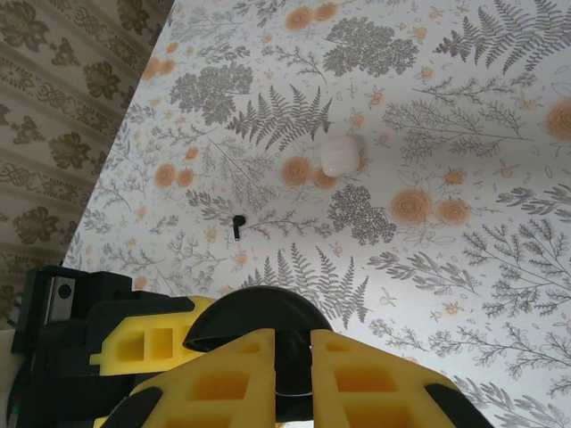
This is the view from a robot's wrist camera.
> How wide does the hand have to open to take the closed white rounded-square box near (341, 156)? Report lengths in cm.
Roughly 4.6 cm.
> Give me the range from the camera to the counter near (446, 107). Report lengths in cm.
I'd estimate 38.9 cm.
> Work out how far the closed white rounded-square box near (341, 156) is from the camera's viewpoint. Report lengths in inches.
It's 15.8 in away.
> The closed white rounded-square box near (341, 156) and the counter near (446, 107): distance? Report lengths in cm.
They're about 12.9 cm apart.
